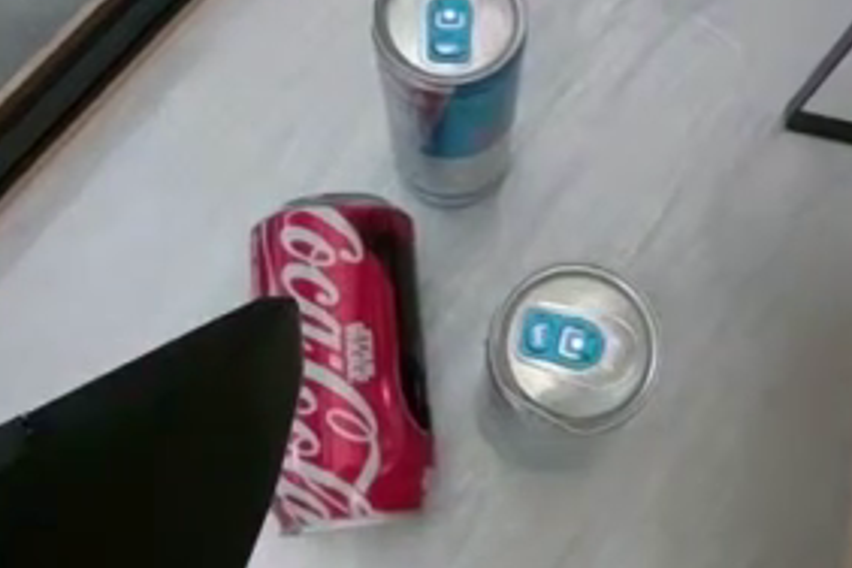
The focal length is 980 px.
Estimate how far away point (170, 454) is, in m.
0.08
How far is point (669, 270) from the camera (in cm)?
44.3
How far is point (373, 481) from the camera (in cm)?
34.0
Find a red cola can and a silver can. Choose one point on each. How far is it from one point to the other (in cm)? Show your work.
Red cola can: pixel (336, 237), depth ~ 36.6 cm
Silver can: pixel (451, 7), depth ~ 32.7 cm
Offset across the image ~ 9.2 cm
Depth offset = 36.6 - 32.7 = 3.9 cm
Total distance = sqrt(offset across the image**2 + depth offset**2) = sqrt(9.2**2 + 3.9**2) = 10.0 cm
